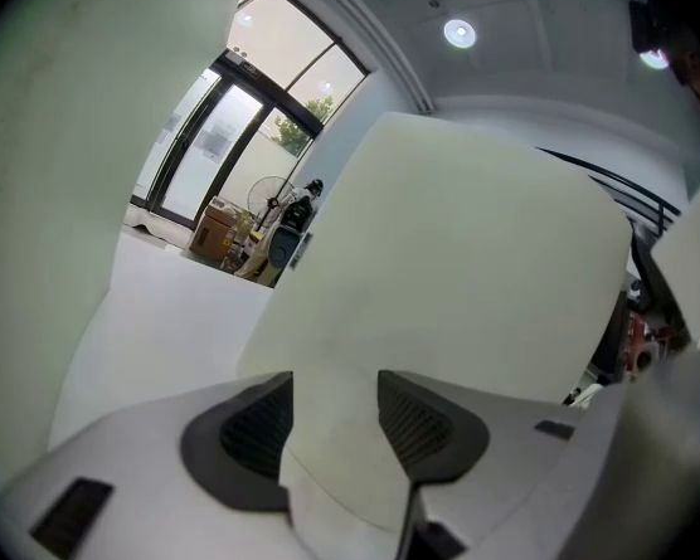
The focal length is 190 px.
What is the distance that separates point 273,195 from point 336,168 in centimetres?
122.6

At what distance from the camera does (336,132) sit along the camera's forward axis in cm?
278.4

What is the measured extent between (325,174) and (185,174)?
7.344 feet

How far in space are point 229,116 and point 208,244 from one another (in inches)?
78.25

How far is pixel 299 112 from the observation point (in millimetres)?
2434

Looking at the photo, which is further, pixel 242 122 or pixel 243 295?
pixel 242 122

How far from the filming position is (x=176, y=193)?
78.10 inches

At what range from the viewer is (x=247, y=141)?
2.262 meters

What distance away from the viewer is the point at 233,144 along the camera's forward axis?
2.174m

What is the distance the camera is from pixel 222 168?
223.1cm

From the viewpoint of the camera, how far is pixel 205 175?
2.149 metres

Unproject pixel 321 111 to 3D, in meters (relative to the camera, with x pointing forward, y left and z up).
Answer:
(2.662, 0.455, 3.000)

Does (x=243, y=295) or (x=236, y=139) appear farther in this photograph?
(x=236, y=139)

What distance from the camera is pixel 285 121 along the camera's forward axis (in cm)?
245.1

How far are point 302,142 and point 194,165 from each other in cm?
180.9

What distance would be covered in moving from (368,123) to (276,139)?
175.0 centimetres

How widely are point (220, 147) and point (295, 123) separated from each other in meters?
1.287

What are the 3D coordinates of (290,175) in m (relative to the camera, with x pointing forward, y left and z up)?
(2.912, 1.010, 1.810)

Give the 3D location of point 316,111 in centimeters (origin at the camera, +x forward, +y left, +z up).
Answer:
(261.8, 53.7, 296.2)

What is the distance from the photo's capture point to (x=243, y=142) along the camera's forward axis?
223.8cm
